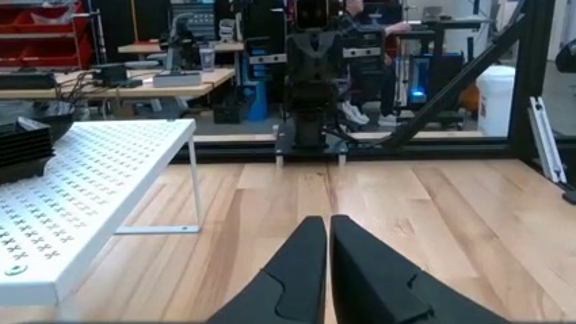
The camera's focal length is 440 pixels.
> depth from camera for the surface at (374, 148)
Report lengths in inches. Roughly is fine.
From the lens, the surface at (374, 148) is about 31in away.
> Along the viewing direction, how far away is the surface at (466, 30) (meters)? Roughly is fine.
The distance between the lens and the surface at (466, 30) is 3.94m.
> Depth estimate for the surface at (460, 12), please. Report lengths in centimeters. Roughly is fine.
The surface at (460, 12) appears at a camera distance of 404cm.
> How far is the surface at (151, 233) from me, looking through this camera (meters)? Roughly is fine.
The surface at (151, 233) appears at a camera distance of 0.54m.
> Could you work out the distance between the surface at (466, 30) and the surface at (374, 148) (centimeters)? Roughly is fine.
In the real scene, the surface at (466, 30) and the surface at (374, 148) are separated by 366cm, point to point.
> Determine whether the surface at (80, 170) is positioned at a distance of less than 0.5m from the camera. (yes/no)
yes
